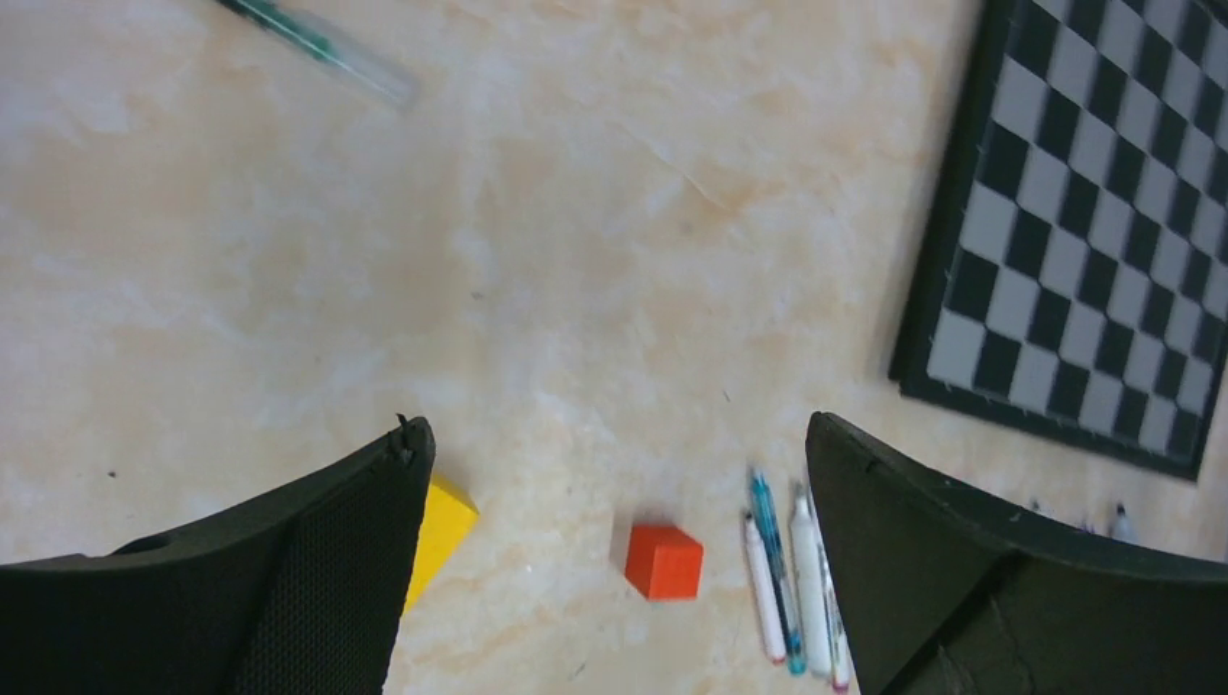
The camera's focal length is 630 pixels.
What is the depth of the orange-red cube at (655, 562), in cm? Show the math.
Real size ~ 3.3 cm
Edges: (628, 558), (699, 569)
Size in pixels = sqrt((699 - 628)**2 + (569 - 558)**2) = 72 px
Depth = focal length * real size / size in pixels = 630 * 3.3 / 72 = 28.9 cm
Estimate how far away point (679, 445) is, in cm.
29.9
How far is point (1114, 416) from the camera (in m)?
0.408
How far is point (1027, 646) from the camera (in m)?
0.069
